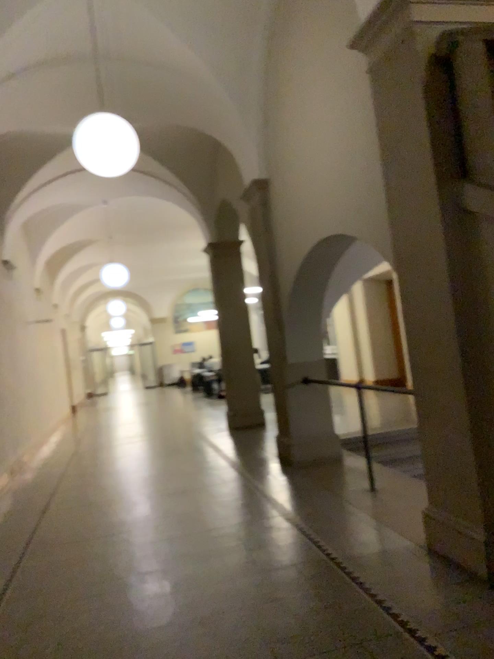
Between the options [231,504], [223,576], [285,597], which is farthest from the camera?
[231,504]

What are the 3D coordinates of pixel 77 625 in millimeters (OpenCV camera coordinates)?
(-929, 1669, 3041)

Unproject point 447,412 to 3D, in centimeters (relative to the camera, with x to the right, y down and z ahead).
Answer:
(116, 52, 318)

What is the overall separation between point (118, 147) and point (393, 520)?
3.59m

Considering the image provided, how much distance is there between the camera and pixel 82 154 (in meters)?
4.39

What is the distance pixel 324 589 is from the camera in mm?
3098

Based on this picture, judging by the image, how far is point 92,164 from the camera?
174 inches

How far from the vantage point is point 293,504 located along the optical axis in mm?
4723

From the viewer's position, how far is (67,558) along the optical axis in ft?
13.3

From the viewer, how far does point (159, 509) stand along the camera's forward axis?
4965 mm

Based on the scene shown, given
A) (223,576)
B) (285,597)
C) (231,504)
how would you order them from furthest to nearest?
(231,504) → (223,576) → (285,597)

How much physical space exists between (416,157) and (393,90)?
52 centimetres

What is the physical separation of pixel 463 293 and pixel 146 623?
2454mm

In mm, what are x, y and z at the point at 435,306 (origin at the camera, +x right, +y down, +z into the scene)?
(1081, -91, 3158)

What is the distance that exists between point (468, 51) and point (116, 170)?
2779mm

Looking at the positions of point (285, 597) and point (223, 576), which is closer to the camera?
point (285, 597)

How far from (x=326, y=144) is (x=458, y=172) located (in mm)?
1940

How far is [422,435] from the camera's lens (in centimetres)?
341

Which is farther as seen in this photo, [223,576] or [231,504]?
[231,504]

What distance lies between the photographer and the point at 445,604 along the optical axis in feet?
9.06

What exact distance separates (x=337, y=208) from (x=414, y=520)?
2.54m

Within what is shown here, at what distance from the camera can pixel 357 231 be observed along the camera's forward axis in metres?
4.39
